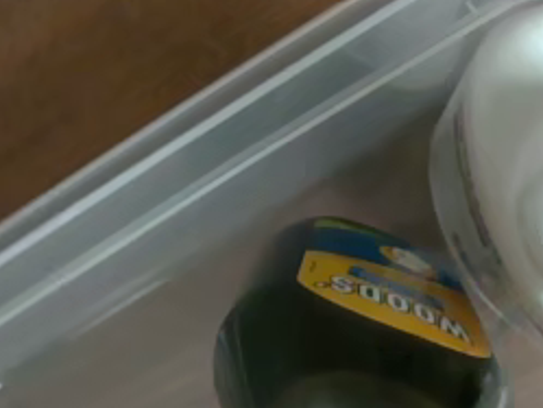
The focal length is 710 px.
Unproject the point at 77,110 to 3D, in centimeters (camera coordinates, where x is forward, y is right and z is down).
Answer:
(21.8, -5.7, -2.7)

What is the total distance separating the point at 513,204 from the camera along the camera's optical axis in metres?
0.094

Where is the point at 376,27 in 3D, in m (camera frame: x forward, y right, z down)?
(0.200, 0.030, -0.049)

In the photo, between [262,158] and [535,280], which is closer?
[535,280]

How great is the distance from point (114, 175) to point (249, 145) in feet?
0.136

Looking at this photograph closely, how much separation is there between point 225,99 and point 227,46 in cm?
1.5

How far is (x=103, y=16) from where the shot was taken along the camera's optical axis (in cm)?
21.6

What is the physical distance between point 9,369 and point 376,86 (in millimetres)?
140

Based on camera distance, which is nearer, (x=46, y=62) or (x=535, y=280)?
(x=535, y=280)

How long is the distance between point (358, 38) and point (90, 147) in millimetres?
85

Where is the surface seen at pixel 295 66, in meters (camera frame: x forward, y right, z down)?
(0.204, 0.007, -0.039)

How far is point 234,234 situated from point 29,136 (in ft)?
0.226

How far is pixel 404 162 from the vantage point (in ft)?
0.655

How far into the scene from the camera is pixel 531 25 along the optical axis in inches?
3.93

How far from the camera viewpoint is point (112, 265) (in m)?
0.216

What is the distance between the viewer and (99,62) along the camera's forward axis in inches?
8.52

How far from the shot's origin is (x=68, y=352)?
0.218 m

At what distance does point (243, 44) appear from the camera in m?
0.208

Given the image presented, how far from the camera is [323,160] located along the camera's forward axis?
0.668 ft

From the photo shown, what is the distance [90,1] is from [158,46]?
0.025 m
